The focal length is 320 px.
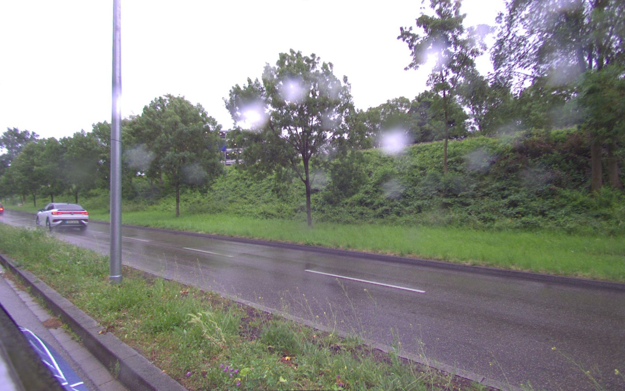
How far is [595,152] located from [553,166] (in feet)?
7.17

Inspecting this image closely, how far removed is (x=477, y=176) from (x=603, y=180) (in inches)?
224

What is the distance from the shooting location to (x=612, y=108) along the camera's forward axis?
8.93 m

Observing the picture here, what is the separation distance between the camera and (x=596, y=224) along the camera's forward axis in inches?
481

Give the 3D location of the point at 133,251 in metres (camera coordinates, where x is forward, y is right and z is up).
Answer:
(10.60, -5.68, -1.82)

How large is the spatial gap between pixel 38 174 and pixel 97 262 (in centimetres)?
5052

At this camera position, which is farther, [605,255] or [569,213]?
[569,213]

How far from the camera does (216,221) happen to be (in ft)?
74.5

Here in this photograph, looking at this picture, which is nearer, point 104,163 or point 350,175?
point 350,175

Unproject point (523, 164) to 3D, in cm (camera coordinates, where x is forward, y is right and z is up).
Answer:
(1747, 1161, 157)

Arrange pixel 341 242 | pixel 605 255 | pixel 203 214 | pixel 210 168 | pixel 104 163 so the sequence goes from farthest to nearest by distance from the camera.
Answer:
pixel 104 163 > pixel 203 214 > pixel 210 168 > pixel 341 242 > pixel 605 255

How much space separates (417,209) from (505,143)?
25.7ft

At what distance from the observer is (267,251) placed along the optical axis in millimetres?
13936

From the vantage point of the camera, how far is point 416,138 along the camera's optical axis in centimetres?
4618

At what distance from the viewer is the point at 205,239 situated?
1639 centimetres

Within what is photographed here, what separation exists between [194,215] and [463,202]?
859 inches

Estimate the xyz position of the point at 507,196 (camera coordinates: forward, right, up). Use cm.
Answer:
(1644, 1014, -13)

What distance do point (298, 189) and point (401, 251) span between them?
57.8ft

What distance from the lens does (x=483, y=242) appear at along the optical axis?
11066 mm

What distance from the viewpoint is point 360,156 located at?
15.0 meters

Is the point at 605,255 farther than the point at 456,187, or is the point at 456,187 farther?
the point at 456,187

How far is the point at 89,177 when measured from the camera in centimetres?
3351

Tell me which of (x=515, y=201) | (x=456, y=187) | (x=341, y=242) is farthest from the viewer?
(x=456, y=187)
